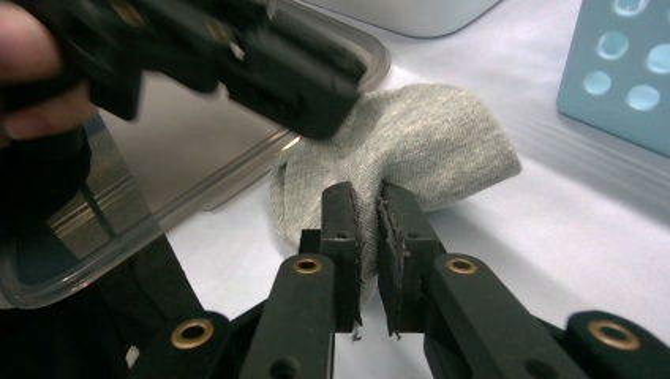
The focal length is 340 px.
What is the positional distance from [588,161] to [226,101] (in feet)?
0.625

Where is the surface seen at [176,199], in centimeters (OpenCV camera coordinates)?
(-7.7, 0.5, 16.8)

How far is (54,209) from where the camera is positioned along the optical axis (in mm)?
184

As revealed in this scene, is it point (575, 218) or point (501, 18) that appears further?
point (501, 18)

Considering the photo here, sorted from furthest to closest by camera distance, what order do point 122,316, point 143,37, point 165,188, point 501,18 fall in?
point 122,316 > point 501,18 > point 165,188 > point 143,37

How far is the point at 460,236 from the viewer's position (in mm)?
127

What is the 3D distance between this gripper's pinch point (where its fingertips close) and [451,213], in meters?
0.042

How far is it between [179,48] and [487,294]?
9.6 centimetres

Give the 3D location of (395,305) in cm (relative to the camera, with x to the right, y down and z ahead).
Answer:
(1.3, 2.5, 7.5)

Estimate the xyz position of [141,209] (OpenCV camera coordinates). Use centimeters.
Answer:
(-9.7, 1.0, 17.2)

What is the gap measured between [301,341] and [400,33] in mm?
212

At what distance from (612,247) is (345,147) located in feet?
0.307

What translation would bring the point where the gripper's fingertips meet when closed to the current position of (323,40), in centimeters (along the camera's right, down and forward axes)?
(-1.2, -5.7, 0.2)

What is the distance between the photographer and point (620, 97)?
12.3 centimetres

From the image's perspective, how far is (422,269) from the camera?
0.071 m

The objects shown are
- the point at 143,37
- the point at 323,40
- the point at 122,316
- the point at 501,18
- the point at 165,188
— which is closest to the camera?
the point at 143,37

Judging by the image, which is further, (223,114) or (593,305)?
(223,114)

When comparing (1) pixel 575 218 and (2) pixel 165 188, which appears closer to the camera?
(1) pixel 575 218

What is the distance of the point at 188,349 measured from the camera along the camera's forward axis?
0.050m

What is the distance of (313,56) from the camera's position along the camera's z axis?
11.0 centimetres

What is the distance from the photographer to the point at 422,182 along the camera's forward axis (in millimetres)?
94

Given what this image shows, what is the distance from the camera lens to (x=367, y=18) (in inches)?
9.03

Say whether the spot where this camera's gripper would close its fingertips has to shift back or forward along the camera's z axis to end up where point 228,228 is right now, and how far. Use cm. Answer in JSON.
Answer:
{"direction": "forward", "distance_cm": 4.4}

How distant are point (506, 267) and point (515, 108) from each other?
0.267 ft

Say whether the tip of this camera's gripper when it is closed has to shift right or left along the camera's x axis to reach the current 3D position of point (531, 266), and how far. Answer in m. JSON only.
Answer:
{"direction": "right", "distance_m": 0.057}

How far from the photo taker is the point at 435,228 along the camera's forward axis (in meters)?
0.131

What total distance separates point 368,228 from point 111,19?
0.086 metres
